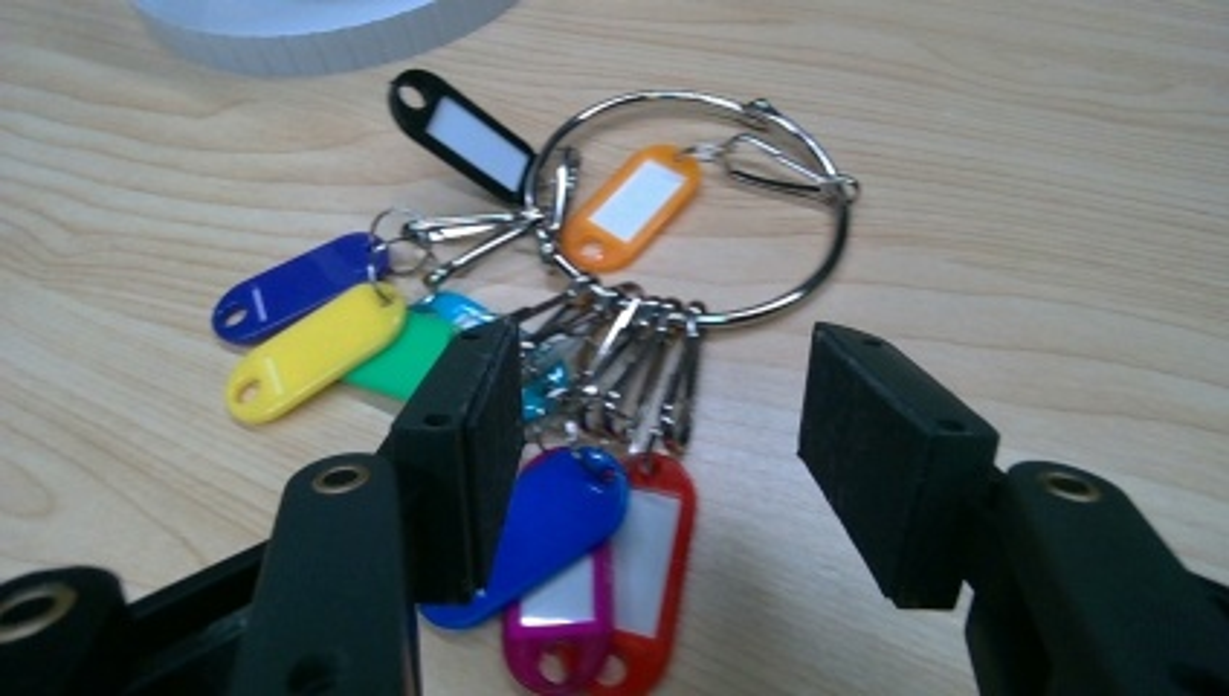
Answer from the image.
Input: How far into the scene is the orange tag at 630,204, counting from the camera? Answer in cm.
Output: 17.4 cm.
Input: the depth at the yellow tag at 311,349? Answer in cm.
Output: 15.1 cm.
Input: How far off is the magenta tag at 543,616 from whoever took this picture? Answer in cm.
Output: 11.8 cm.
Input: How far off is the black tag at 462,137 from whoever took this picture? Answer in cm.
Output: 16.9 cm.
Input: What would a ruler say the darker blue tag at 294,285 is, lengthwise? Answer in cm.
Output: 4.4 cm.
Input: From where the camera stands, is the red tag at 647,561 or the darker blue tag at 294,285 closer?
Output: The red tag.
